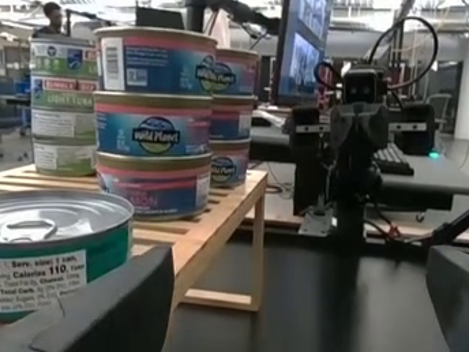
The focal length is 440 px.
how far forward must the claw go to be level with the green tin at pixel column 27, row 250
5.1cm
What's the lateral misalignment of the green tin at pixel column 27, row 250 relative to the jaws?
left by 9.9cm
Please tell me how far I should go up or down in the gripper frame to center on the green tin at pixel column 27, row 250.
down by 2.3cm
